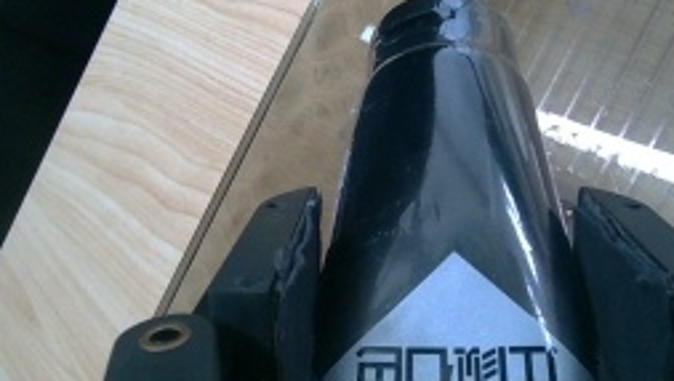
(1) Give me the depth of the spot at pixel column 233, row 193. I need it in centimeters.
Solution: 19.1 centimeters
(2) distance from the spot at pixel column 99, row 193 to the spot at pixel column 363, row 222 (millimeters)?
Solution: 287 millimeters
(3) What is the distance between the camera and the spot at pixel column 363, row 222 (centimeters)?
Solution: 9.6 centimeters
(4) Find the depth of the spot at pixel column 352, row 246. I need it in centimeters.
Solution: 9.4 centimeters
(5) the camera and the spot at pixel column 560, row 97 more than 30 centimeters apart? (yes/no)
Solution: no
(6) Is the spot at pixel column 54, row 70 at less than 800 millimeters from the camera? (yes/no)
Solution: no
